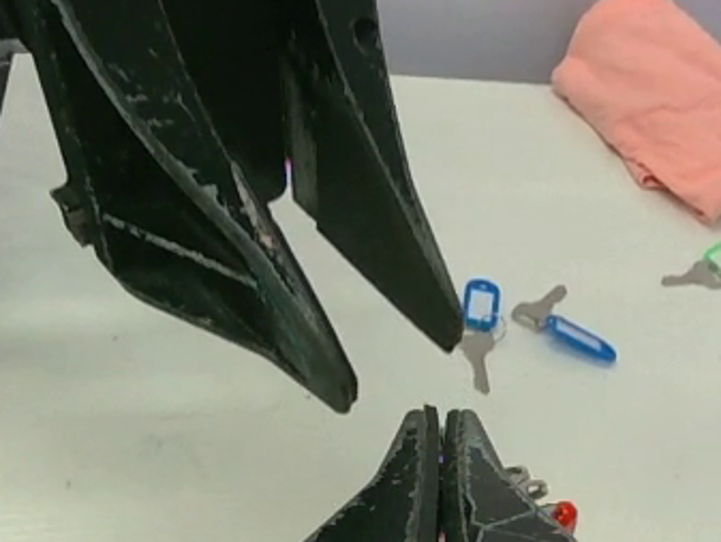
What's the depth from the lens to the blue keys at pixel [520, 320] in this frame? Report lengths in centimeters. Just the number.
50.8

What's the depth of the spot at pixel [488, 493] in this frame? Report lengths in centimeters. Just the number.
10.1

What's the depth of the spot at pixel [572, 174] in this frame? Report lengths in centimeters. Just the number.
63.9

